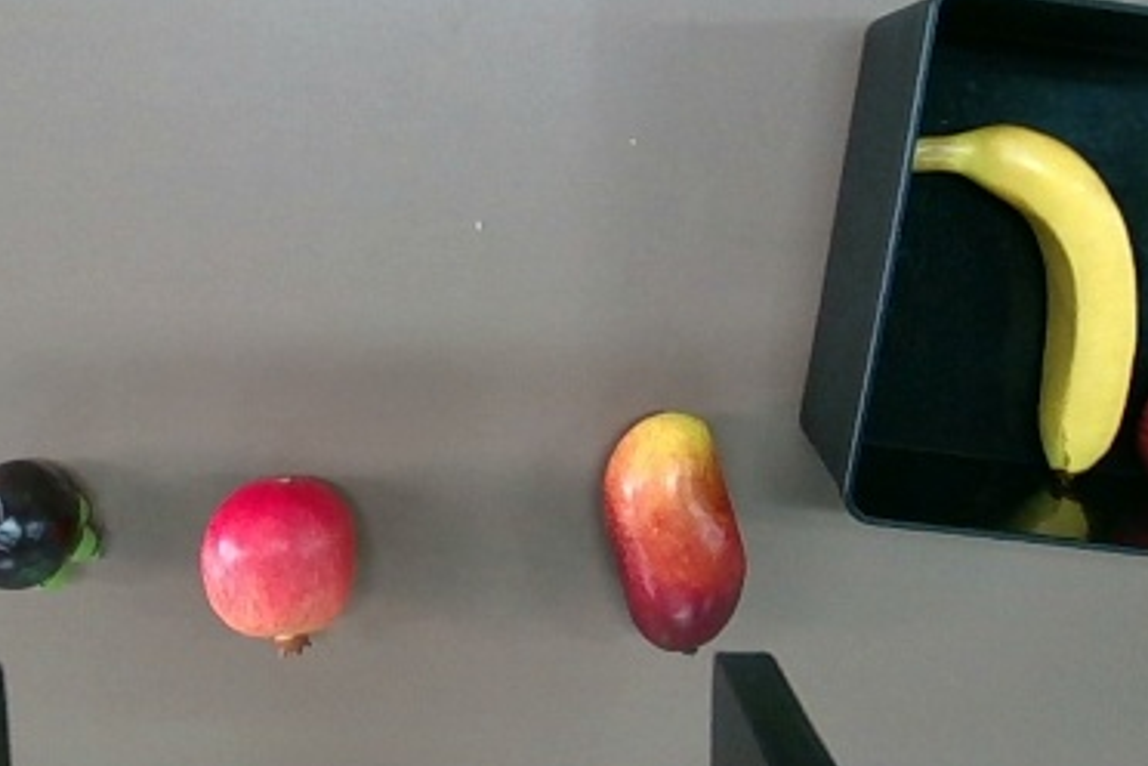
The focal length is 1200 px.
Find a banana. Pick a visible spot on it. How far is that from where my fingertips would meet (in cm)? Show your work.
Where the fingertips would meet: pixel (366, 685), depth: about 16.4 cm
Banana: pixel (1032, 171), depth: about 57.5 cm
Ahead = object depth - fingertip depth = 57.5 - 16.4 = 41.1 cm
Right of the fingertips: about 29.6 cm
Down from the fingertips: about -9.2 cm
Straight-line distance = sqrt(ahead^2 + right^2 + down^2) = sqrt(41.1^2 + 29.6^2 + (-9.2)^2) = 51.5 cm
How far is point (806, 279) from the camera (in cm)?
61.7
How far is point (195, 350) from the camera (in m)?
0.615
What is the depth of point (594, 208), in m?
0.609
